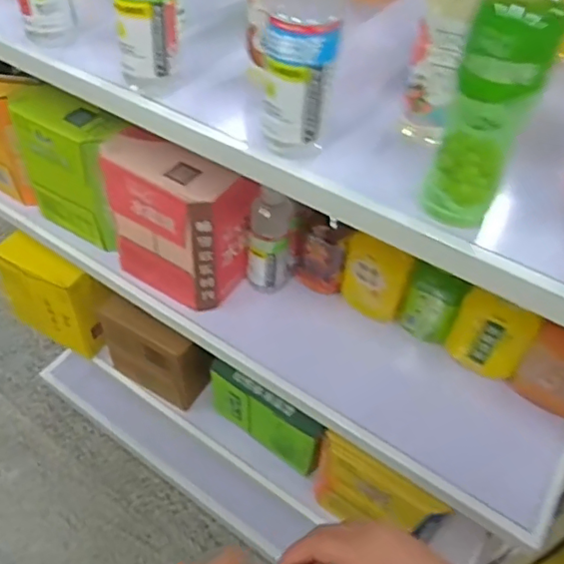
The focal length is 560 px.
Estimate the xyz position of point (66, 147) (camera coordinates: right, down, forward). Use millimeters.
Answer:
(-328, -204, 822)

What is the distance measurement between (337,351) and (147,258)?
1.169 feet

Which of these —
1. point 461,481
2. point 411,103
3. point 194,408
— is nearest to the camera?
point 411,103

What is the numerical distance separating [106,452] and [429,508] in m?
1.010

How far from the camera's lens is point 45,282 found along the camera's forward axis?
3.575 ft

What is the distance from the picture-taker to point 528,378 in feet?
2.618

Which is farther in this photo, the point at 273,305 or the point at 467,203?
the point at 273,305

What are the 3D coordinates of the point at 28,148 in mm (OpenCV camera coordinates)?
(-409, -215, 870)

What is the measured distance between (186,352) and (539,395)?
1.926ft

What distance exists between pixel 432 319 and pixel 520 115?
45.9 cm

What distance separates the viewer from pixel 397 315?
0.873 meters

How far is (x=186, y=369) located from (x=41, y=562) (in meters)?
0.714

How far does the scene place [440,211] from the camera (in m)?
0.492

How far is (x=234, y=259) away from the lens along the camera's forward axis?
860 millimetres

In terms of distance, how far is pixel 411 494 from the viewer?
2.869 feet

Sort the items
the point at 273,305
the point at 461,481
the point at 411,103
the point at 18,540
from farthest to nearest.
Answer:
1. the point at 18,540
2. the point at 273,305
3. the point at 461,481
4. the point at 411,103

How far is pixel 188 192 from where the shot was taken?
73.9 cm

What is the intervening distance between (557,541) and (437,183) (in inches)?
27.43

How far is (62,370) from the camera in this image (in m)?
1.614

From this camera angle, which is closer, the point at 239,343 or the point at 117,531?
the point at 239,343

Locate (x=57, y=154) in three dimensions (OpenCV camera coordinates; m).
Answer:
(-0.348, -0.198, 0.839)

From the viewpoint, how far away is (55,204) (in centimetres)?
94.0

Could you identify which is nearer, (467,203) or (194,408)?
(467,203)
